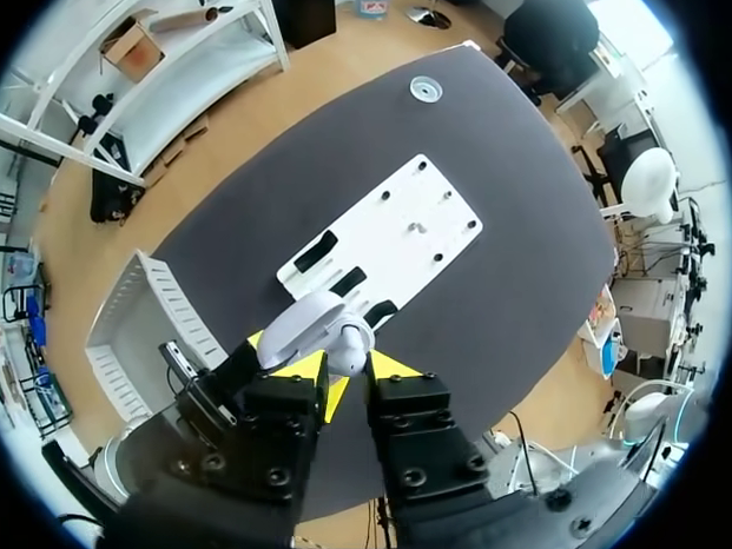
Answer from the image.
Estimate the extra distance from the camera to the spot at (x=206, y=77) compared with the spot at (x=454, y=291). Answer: Approx. 48.8 cm.
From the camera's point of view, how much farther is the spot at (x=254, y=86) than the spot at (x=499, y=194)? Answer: Approx. 66.0 cm.
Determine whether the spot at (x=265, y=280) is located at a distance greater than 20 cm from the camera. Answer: Yes.
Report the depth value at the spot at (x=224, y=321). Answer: Approx. 35.0 cm.
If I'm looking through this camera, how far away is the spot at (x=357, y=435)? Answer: Approx. 36.8 cm.
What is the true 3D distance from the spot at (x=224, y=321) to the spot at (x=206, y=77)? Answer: Approx. 147.7 cm.
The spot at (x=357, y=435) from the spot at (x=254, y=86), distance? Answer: Approx. 165.8 cm.
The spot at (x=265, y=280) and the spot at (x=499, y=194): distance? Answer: Approx. 41.4 cm.
